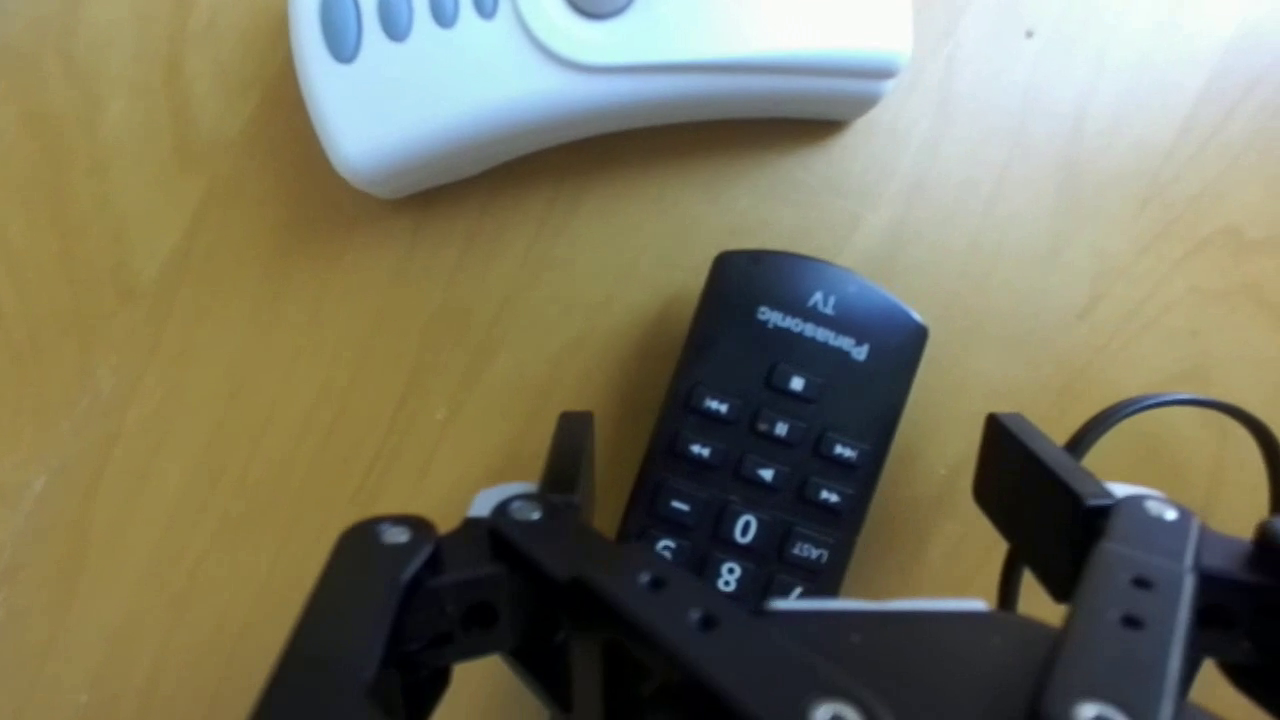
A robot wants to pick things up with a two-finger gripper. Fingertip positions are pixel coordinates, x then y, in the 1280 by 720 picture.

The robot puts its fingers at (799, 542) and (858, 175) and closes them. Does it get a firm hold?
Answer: No

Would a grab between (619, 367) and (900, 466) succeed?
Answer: Yes

